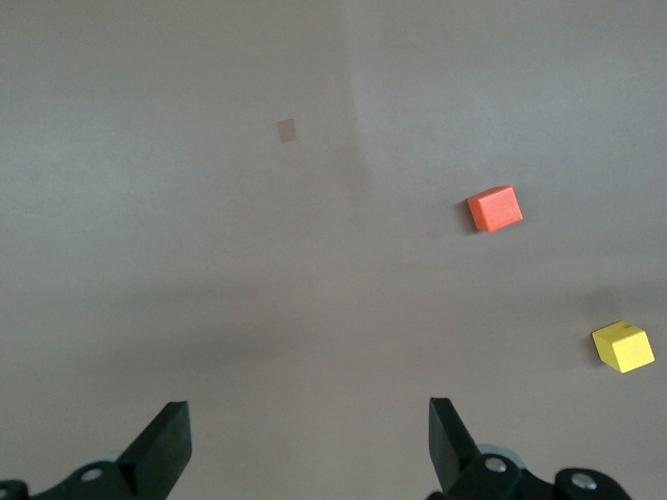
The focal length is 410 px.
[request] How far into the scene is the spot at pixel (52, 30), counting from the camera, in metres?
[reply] approximately 0.559 metres
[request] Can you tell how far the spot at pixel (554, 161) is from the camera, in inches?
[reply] approximately 22.5 inches
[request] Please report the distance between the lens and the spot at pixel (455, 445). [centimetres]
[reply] approximately 11.7 centimetres
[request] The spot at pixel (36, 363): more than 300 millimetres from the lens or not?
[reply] yes
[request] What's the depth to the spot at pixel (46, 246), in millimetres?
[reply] approximately 597 millimetres
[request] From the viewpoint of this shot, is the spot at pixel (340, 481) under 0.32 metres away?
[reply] no
